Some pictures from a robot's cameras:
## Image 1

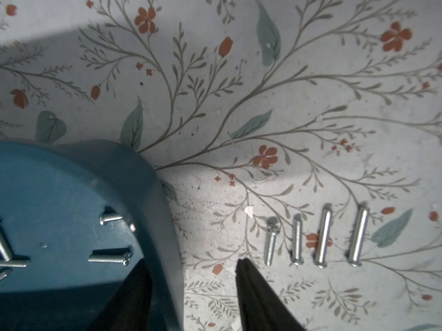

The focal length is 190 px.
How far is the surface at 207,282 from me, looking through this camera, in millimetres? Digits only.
160
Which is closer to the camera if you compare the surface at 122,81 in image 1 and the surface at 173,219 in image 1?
surface at 122,81 in image 1
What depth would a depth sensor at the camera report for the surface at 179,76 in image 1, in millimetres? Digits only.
113
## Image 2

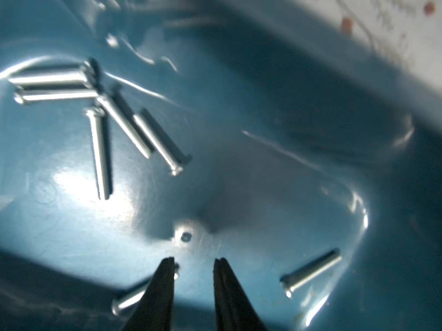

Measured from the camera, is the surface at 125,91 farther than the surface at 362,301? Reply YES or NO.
NO
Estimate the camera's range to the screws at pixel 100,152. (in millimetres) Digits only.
83
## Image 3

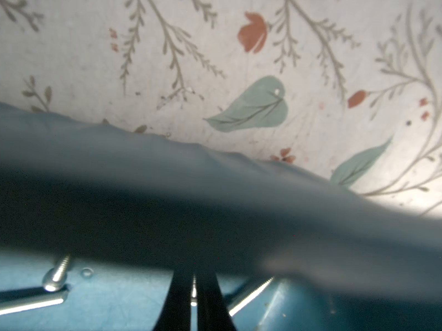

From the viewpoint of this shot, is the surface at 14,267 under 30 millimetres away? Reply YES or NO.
NO
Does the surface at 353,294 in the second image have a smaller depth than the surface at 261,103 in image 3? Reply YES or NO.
NO
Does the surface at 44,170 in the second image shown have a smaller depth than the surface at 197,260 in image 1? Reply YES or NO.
YES
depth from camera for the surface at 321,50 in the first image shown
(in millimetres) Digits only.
116
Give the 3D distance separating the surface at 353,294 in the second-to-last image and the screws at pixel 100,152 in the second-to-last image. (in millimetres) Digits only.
175
